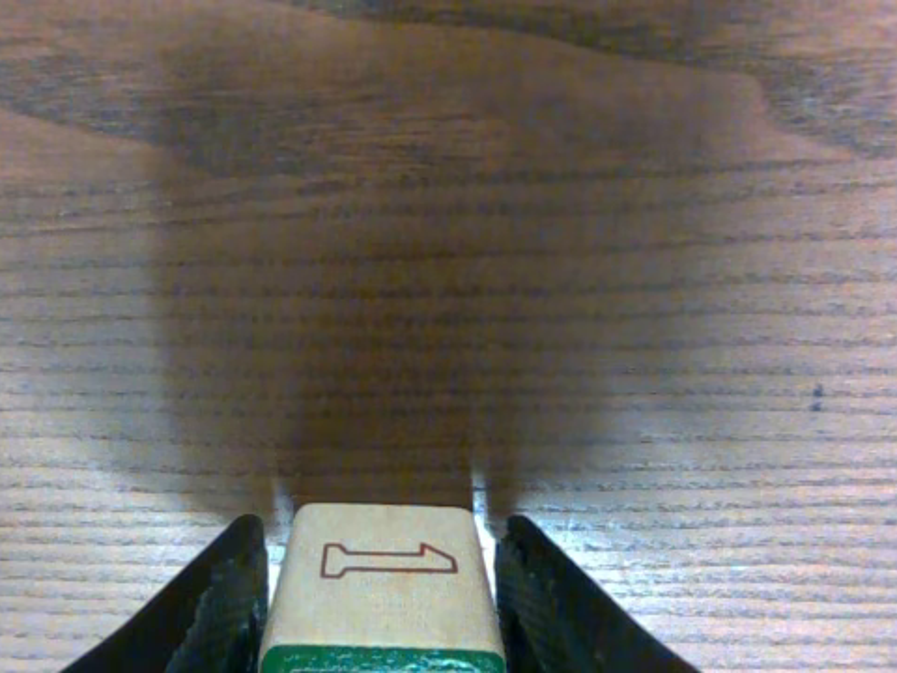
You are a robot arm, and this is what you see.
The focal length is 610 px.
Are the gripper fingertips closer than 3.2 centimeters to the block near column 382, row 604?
Yes
